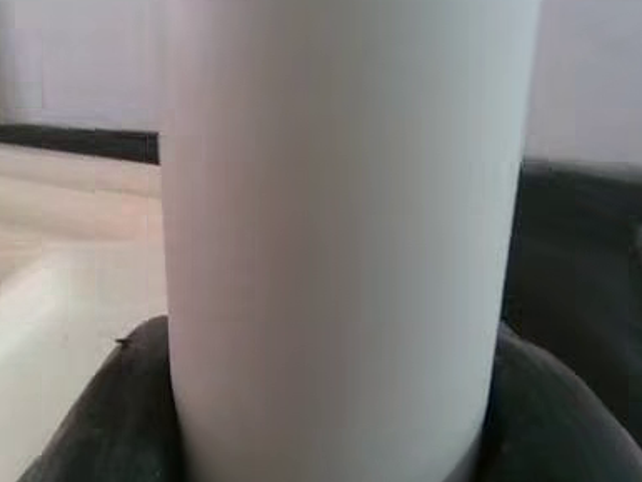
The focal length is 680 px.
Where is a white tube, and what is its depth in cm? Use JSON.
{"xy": [352, 32], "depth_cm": 5.4}
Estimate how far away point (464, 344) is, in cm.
6.2
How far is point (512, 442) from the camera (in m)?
0.063
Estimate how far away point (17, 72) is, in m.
0.618
